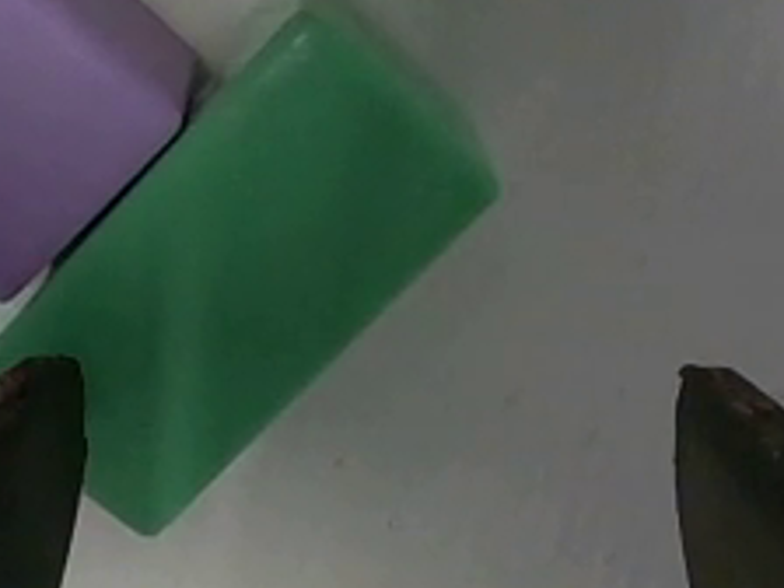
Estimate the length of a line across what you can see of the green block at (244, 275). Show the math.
Real size ≈ 2.8 cm
Opposite edges: (140, 183), (334, 355)
Size in pixels = √((334 − 140)² + (355 − 183)²) = 259 px
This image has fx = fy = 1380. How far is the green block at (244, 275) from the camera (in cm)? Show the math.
Depth = focal length × real size ÷ size in pixels = 1380 × 2.8 ÷ 259 = 14.9 cm
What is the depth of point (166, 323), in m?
0.150
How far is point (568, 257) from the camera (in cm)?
18.5
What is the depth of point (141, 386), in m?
0.153
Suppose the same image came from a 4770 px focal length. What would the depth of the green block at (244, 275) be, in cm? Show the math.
Depth = focal length × real size ÷ size in pixels = 4770 × 2.8 ÷ 259 = 51.6 cm
